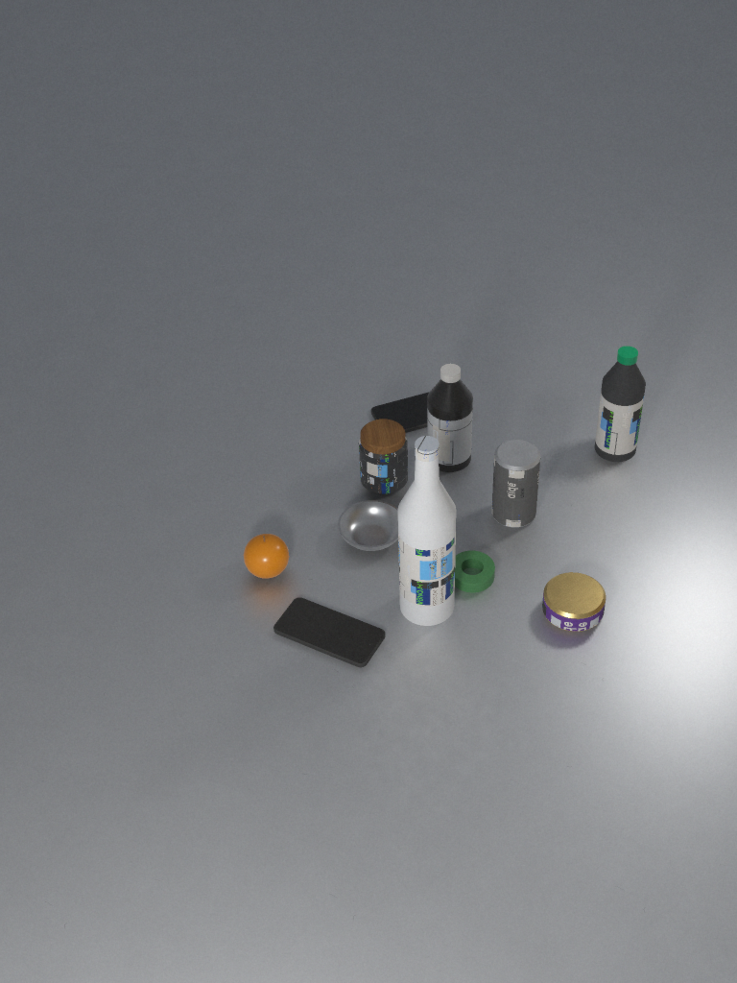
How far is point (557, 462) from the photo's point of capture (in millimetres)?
2019

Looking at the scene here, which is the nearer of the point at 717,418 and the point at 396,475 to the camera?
the point at 396,475

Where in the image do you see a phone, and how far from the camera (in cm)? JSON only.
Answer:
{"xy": [329, 632], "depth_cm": 177.2}

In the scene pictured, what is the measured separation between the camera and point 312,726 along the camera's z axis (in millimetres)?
1669

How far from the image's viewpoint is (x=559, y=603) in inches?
69.34

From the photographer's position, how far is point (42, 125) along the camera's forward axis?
9.435 feet

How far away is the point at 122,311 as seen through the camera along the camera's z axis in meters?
2.350

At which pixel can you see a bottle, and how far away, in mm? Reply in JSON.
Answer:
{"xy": [620, 408], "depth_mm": 1942}

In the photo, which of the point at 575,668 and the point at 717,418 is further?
the point at 717,418

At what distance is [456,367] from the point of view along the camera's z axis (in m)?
1.919

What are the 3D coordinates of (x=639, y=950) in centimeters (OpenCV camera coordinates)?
(30.0, 50.9, 143.4)

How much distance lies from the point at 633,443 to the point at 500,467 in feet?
0.896

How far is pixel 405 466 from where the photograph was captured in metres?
1.959

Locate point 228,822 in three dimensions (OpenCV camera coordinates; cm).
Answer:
(-16.9, 40.1, 157.0)

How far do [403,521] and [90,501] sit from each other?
570mm

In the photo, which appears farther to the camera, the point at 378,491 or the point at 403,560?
the point at 378,491

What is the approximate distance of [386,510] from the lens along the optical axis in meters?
1.927

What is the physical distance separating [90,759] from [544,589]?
645 millimetres

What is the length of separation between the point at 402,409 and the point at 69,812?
33.65 inches
